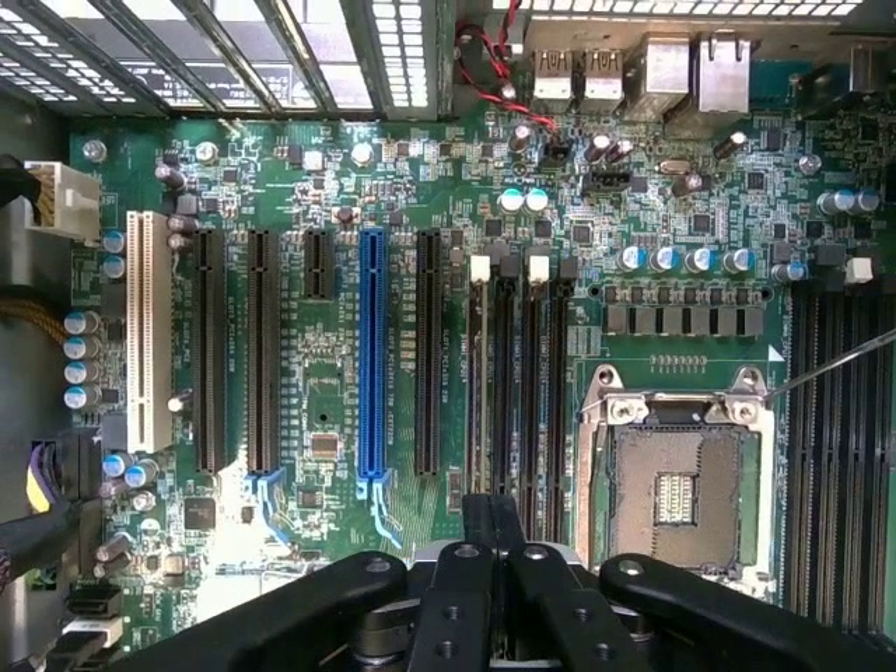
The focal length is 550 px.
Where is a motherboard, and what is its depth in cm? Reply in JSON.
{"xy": [371, 322], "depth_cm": 20.4}
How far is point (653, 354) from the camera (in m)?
0.211
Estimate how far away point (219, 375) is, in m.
0.206
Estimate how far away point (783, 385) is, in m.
0.198
